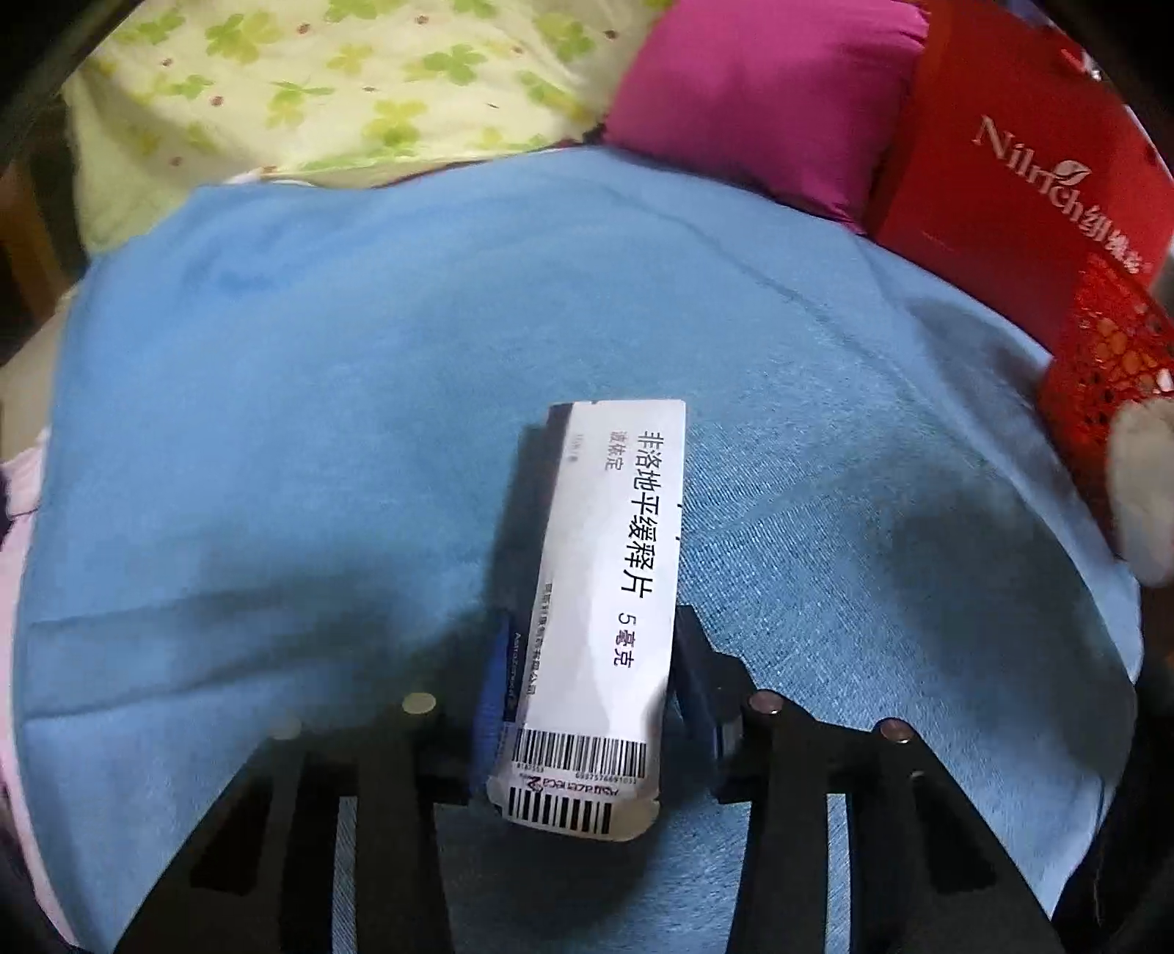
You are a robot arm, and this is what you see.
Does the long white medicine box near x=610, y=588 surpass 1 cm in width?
Yes.

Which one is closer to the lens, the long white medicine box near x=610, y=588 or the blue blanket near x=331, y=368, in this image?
Looks like the long white medicine box.

